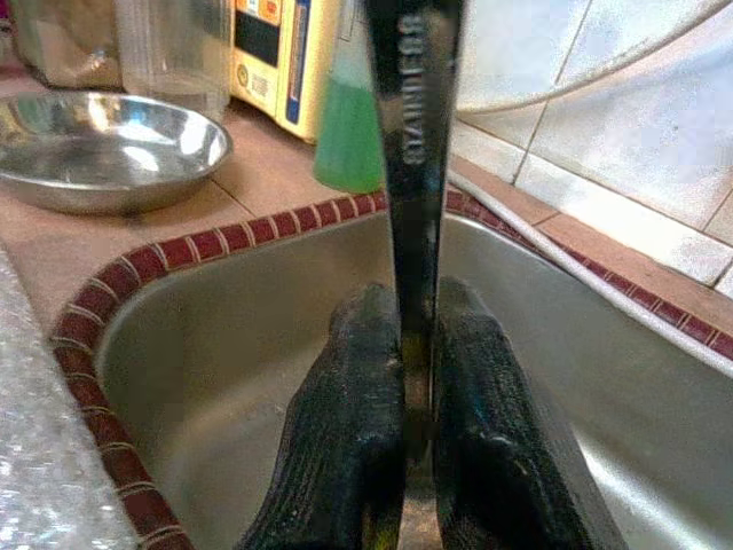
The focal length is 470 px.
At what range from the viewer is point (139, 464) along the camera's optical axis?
0.155 m

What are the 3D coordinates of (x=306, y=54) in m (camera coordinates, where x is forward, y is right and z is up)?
(0.350, -0.046, 0.164)

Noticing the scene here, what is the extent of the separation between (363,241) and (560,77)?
0.723 ft

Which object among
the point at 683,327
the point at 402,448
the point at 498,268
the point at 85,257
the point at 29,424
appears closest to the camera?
the point at 402,448

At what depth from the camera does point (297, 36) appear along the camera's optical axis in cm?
35.1

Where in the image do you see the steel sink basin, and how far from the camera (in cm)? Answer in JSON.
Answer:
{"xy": [230, 377], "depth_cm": 34.1}

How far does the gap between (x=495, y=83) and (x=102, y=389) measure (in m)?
0.403

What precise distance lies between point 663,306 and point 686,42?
189mm

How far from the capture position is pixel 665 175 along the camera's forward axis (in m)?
0.359

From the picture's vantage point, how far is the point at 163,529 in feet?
0.444

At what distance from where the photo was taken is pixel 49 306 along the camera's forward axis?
0.205m

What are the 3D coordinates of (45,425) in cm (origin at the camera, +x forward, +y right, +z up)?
(14.4, -10.1, -4.9)

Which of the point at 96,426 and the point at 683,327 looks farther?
the point at 683,327

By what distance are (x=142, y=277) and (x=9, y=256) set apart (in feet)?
0.198

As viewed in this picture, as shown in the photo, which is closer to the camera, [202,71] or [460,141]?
[202,71]

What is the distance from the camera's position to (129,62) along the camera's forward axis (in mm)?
393

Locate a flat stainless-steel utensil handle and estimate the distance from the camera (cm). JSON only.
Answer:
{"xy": [415, 136], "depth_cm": 5.7}

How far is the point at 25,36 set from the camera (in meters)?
0.394

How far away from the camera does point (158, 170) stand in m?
0.331
